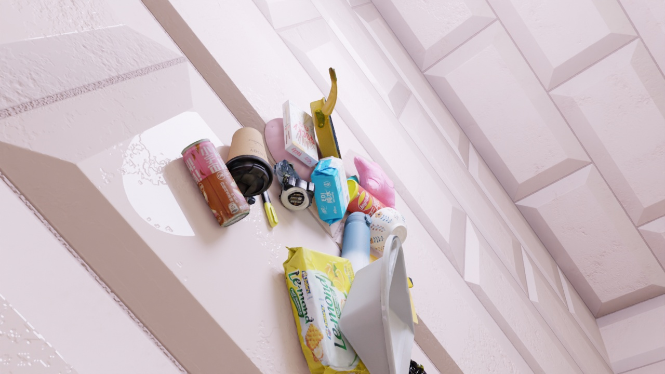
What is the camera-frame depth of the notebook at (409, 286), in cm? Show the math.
Opposite edges: (369, 254), (418, 322)
Physical size across the line of sight ≈ 20.1 cm
Size in the image = √((418 - 369)² + (322 - 254)²) = 84 px
Focal length ≈ 480 px
Distance = focal length · physical size / size in the image = 480 · 20.1 / 84 = 114.9 cm
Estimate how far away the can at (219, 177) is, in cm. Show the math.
Opposite edges: (191, 143), (238, 221)
Physical size across the line of sight ≈ 15.5 cm
Size in the image = √((238 - 191)² + (221 - 143)²) = 91 px
Distance = focal length · physical size / size in the image = 480 · 15.5 / 91 = 81.8 cm
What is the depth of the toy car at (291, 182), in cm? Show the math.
Opposite edges: (289, 162), (289, 210)
Physical size across the line of sight ≈ 10.3 cm
Size in the image = 210 - 162 = 48 px
Distance = focal length · physical size / size in the image = 480 · 10.3 / 48 = 103.0 cm
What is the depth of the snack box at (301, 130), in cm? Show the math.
Opposite edges: (287, 100), (313, 167)
Physical size across the line of sight ≈ 16.4 cm
Size in the image = √((313 - 287)² + (167 - 100)²) = 72 px
Distance = focal length · physical size / size in the image = 480 · 16.4 / 72 = 109.3 cm
